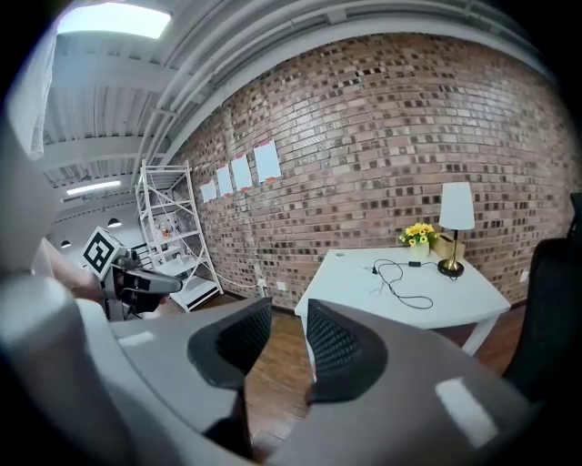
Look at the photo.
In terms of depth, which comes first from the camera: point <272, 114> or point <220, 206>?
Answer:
Point <272, 114>.
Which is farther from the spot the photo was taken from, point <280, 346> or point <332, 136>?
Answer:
Point <280, 346>.
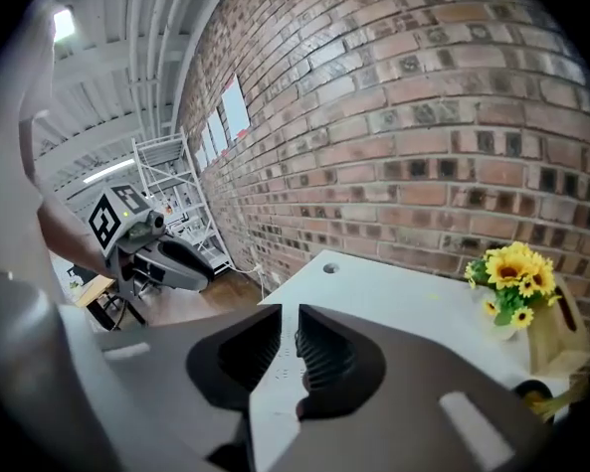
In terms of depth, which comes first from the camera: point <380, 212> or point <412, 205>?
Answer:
Point <412, 205>.
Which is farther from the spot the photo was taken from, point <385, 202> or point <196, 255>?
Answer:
Point <385, 202>.
